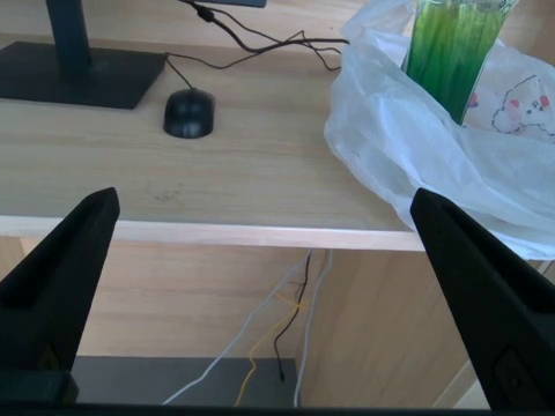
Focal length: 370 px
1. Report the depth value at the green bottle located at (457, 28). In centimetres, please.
26.9
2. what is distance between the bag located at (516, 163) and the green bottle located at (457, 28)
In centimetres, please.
11.7
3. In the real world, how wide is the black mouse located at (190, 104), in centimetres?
4.9
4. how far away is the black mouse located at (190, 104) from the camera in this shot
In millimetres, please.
378
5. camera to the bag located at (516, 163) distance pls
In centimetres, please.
21.8
